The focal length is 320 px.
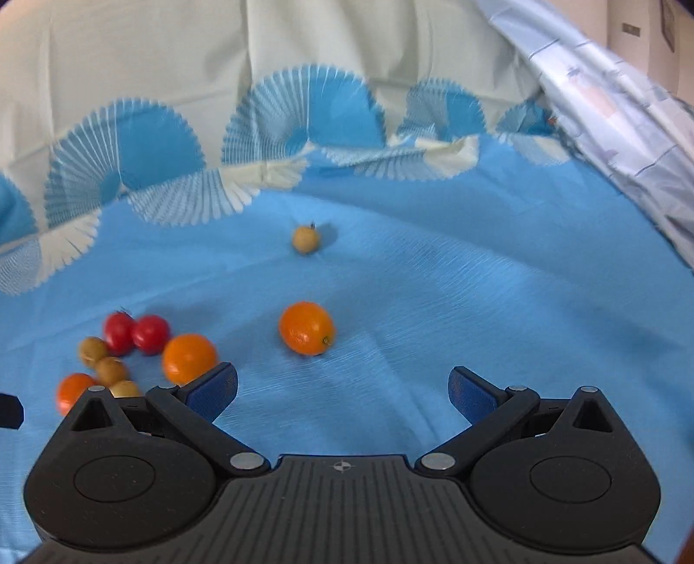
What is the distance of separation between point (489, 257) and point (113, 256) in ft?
1.29

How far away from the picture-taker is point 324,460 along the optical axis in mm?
59

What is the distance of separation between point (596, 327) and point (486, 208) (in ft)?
0.70

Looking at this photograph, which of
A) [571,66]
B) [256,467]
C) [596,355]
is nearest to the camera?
[256,467]

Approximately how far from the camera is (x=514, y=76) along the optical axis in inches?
22.28

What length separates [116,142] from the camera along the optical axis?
13.70 inches

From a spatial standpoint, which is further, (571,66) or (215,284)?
(571,66)

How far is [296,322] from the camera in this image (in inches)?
8.21

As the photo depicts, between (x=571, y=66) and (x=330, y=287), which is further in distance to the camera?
(x=571, y=66)

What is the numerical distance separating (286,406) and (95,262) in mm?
307

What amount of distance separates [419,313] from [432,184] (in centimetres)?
24.6

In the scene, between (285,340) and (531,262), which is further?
(531,262)

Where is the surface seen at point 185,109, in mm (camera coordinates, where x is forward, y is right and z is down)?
(378, -229, -264)

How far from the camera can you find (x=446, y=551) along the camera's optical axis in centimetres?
3.5

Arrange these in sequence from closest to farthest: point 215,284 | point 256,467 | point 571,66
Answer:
1. point 256,467
2. point 215,284
3. point 571,66

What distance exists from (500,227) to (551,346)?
0.563ft

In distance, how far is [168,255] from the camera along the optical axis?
0.31m

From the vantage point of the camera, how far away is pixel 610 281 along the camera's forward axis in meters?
0.26

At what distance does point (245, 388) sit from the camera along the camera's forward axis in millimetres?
193

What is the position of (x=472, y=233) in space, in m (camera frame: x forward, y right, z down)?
(0.321, 0.136, -0.061)

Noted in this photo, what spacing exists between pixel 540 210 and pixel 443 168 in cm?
16.0

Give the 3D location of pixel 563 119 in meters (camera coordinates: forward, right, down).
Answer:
(0.582, 0.541, -0.422)

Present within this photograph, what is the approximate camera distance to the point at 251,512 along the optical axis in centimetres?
4.3
